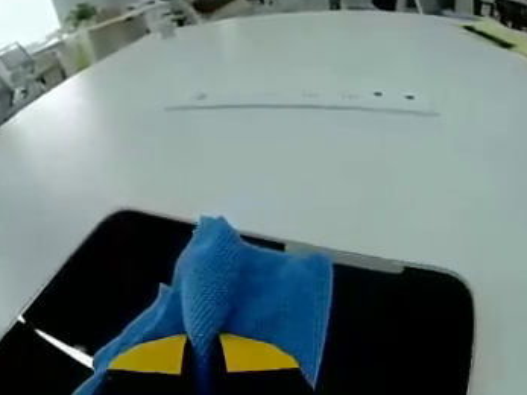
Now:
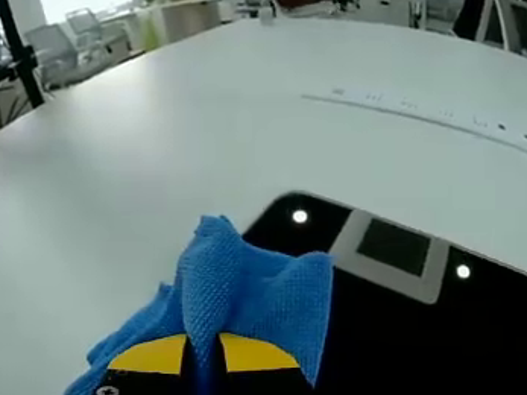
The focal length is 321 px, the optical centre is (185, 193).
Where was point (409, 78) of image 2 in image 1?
[287, 65]
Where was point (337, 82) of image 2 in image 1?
[208, 87]
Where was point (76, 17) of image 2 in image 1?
[7, 53]
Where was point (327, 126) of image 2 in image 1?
[180, 136]
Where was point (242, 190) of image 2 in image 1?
[88, 213]
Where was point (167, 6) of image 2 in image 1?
[93, 29]
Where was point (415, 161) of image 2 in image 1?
[258, 154]
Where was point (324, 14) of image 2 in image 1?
[240, 12]
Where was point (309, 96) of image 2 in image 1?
[174, 108]
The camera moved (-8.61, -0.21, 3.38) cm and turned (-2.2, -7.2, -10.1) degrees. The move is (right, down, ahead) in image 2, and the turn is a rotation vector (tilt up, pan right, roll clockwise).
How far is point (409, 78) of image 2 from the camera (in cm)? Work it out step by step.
Match in image 1: (287, 65)
Lens distortion: too large to triangulate
Depth ≈ 33.5 cm
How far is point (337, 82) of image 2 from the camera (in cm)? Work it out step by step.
Match in image 1: (208, 87)
Lens distortion: too large to triangulate
Depth ≈ 35.1 cm
